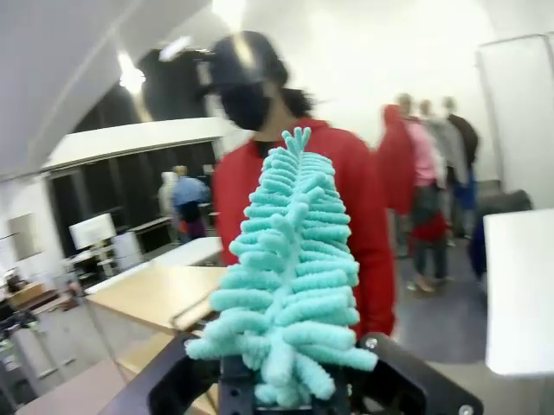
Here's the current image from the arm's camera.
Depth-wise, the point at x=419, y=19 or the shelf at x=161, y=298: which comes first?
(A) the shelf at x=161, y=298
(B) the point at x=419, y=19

(A) the shelf at x=161, y=298

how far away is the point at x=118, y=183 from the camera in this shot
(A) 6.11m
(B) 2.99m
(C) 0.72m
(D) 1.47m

(A) 6.11m

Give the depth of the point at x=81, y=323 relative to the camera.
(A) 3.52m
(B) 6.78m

(A) 3.52m

